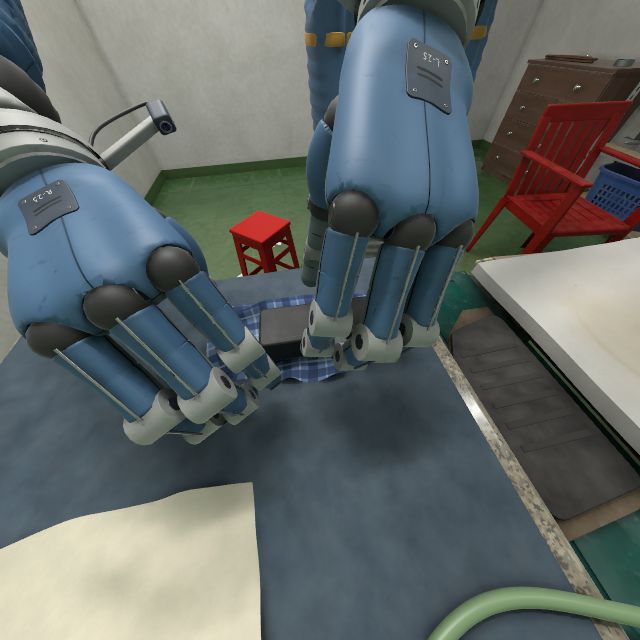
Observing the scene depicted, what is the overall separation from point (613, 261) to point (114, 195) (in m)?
0.72

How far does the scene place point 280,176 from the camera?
8.788 ft

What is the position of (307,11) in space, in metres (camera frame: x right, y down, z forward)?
(-0.031, -0.760, 0.559)

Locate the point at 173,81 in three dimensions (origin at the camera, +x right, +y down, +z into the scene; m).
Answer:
(-1.374, -2.236, 2.126)

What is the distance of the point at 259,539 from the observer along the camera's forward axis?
0.20 meters

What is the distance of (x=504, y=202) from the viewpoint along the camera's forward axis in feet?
4.49

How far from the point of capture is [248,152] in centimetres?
265.2

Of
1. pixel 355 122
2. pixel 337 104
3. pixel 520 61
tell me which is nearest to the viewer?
pixel 355 122

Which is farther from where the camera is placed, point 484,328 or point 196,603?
point 484,328

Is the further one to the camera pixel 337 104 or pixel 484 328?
pixel 484 328

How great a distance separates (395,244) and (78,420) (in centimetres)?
37.9

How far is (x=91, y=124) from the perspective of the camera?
5.533ft

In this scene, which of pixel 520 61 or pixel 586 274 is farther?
pixel 520 61

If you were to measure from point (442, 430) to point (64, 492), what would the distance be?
381 millimetres

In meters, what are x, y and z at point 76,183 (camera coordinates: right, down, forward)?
(-0.176, -0.098, 0.163)

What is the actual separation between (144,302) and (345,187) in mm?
135

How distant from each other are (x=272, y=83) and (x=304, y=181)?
0.90 metres

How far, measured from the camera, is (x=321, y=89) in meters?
0.60

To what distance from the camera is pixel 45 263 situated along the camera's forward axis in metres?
0.13

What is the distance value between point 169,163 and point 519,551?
363.9cm

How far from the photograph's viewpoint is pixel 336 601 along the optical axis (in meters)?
0.17

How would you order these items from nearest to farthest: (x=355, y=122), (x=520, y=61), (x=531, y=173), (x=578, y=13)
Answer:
(x=355, y=122)
(x=531, y=173)
(x=578, y=13)
(x=520, y=61)

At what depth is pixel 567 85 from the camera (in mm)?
1782
